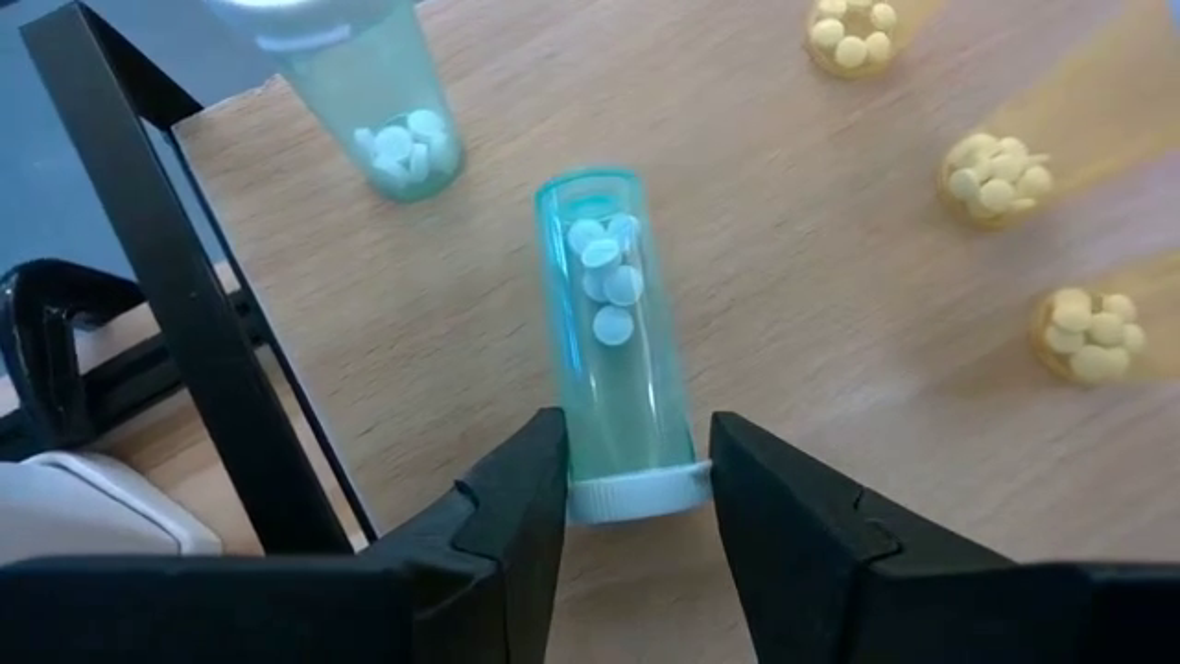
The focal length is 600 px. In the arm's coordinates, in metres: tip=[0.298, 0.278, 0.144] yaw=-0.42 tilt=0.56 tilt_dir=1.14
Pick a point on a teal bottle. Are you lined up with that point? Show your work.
Teal bottle: pixel (618, 351)
Going straight down, the gripper lands at: (648, 441)
Error right in the picture ~ -0.006 m
Error up in the picture ~ 0.015 m
Picture right, in the arm's axes = (cos(yaw), sin(yaw)) = (cos(-0.42), sin(-0.42)) = (0.913, -0.408)
Picture up, in the arm's axes = (-sin(yaw), cos(yaw)) = (0.408, 0.913)
Move = error right * picture right + error up * picture up = -0.006 * (0.913, -0.408) + 0.015 * (0.408, 0.913) = (0.001, 0.016) m
Goal = tip + move = (0.298, 0.278) + (0.001, 0.016) = (0.299, 0.294) m
Length of the move = sqrt(0.001**2 + 0.016**2) = 0.016 m
Lined up (within 0.02 m)? 0.016 < 0.02, so yes
